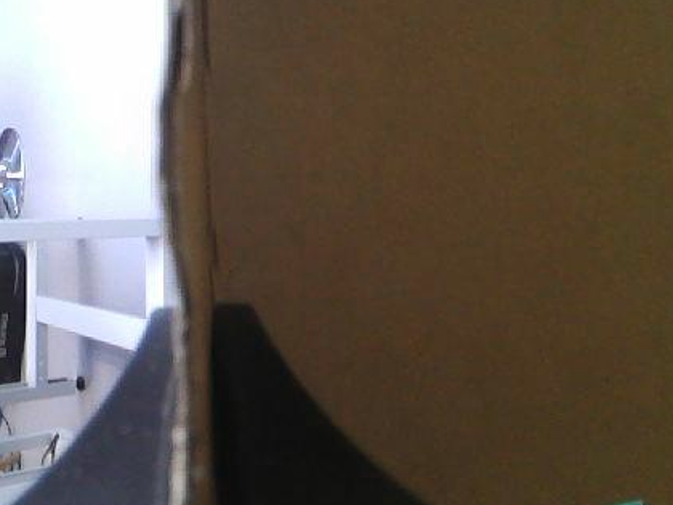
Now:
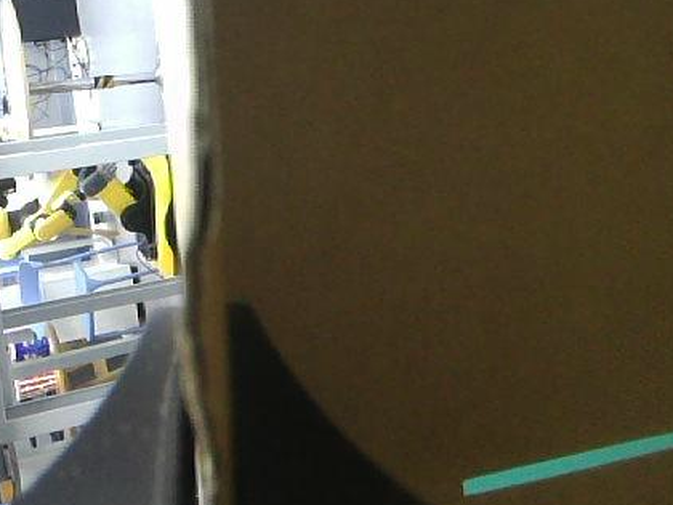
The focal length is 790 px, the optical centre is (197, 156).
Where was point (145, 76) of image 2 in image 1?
out of view
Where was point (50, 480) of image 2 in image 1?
on the gripper
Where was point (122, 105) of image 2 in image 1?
out of view
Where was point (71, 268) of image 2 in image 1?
out of view
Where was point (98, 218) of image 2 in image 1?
out of view
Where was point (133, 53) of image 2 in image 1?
out of view
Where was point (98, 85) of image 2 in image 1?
out of view
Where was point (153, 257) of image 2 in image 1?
out of view
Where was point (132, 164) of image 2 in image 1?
out of view
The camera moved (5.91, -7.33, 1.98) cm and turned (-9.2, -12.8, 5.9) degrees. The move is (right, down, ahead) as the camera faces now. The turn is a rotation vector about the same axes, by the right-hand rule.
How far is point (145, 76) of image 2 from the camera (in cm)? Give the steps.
Match in image 1: out of view, so can't triangulate
Depth ≈ 394.7 cm
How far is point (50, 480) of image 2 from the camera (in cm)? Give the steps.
Match in image 1: it moves with the camera, so can't triangulate
Depth ≈ 7.4 cm
